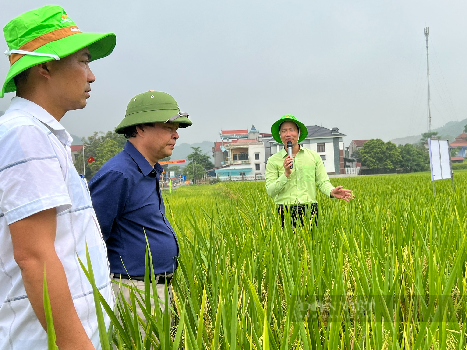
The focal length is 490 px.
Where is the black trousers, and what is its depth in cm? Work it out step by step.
Position in the image: (299, 212)
Opposite edges: (277, 211), (317, 213)
Span in the image = √((317 - 277)² + (213 - 211)²) = 40 px
Physical span ≈ 30.0 cm
Depth = focal length × physical span / span in the image = 490 × 30.0 / 40 = 367.5 cm
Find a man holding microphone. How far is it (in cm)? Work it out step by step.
Position in the image: (297, 173)
Opposite edges: (280, 117), (315, 222)
Span in the image = √((315 - 280)² + (222 - 117)²) = 111 px
Physical span ≈ 84.8 cm
Depth = focal length × physical span / span in the image = 490 × 84.8 / 111 = 374.3 cm
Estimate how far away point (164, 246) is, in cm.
232.1
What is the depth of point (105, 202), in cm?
219.4
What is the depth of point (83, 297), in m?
1.818
